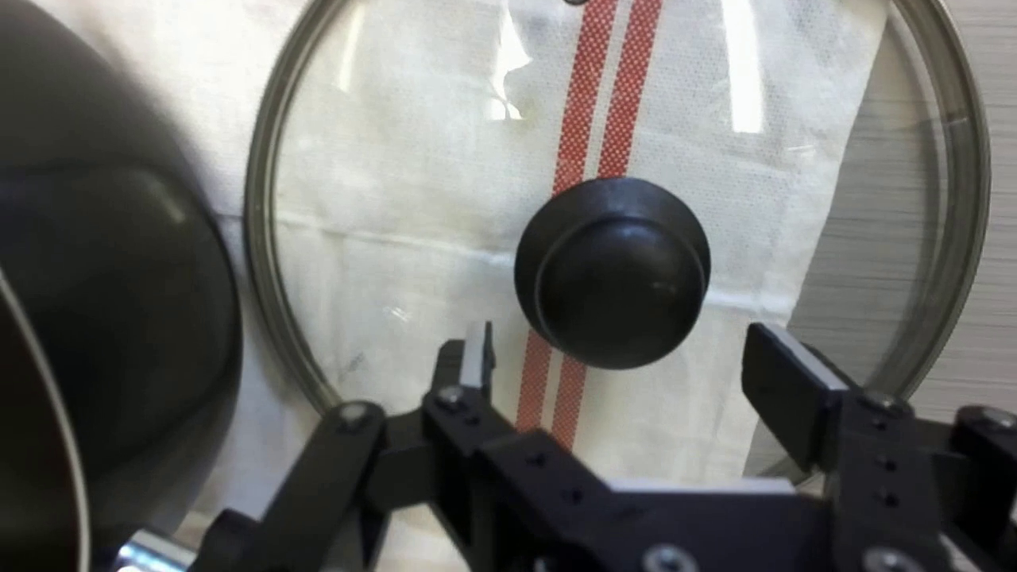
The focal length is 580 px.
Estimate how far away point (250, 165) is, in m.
0.204
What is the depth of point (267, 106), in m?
0.200
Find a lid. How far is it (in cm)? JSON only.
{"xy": [623, 278], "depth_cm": 15.7}
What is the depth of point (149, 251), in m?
0.140
